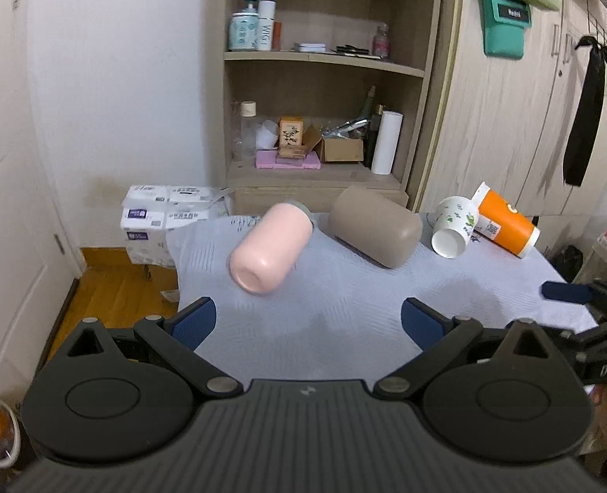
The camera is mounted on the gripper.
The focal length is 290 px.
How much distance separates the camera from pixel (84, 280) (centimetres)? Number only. 113.5
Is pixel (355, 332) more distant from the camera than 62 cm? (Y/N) N
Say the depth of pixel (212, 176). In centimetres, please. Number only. 102.5
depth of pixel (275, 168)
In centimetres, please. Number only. 75.5
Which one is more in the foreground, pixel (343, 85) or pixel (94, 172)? pixel (343, 85)
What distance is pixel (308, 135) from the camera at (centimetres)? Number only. 84.0
